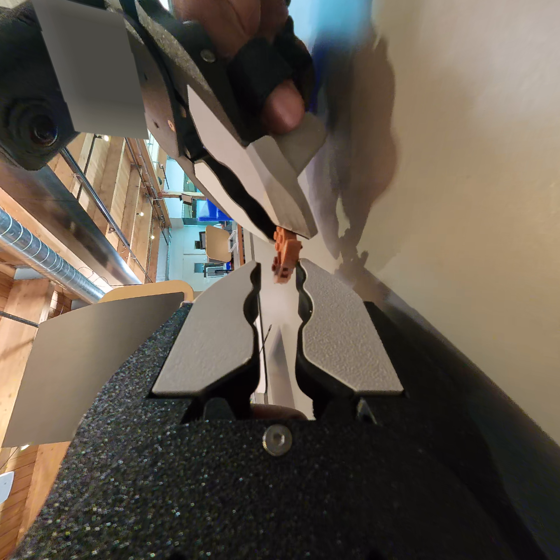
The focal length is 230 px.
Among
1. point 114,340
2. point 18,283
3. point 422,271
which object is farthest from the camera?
point 18,283

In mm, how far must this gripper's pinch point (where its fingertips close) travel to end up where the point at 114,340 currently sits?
569

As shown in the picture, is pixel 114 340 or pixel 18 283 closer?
pixel 114 340

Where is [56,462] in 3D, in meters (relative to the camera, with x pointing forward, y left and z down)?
(3.271, 3.117, 2.540)

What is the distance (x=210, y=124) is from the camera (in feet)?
0.380

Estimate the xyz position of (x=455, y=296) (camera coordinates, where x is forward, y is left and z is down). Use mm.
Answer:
(78, -58, 6)

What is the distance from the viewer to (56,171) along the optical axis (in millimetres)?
3493

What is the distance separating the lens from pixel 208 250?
204.6 cm

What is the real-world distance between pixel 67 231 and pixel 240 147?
3.823 metres

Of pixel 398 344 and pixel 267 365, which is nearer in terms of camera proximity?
pixel 398 344

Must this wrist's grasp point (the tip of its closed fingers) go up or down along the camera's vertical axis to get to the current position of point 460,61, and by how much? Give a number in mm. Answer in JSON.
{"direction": "up", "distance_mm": 60}

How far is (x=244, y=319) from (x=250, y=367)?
0.020m

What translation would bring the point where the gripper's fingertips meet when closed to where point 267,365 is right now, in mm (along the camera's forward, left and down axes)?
(270, 22, 160)

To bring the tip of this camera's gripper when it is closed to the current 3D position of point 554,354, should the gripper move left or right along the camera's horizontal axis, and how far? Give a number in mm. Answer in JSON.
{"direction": "right", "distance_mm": 65}

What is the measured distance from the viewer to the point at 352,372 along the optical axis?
0.068 m

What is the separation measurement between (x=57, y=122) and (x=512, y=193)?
0.645 feet

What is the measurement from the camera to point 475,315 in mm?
72

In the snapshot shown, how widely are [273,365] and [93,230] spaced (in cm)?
366.8

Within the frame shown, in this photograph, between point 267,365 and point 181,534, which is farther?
point 267,365

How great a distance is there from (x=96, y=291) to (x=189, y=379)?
422.9 centimetres

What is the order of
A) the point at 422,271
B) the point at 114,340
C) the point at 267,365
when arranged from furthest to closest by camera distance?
the point at 114,340 > the point at 267,365 > the point at 422,271

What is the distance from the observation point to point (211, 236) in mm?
2127

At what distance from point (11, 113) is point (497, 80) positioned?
0.184m

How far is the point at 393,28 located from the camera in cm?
10.1

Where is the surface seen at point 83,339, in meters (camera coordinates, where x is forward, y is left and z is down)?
(0.558, 0.466, 0.141)

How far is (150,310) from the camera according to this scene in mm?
561

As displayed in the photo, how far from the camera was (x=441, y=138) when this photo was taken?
0.081 metres
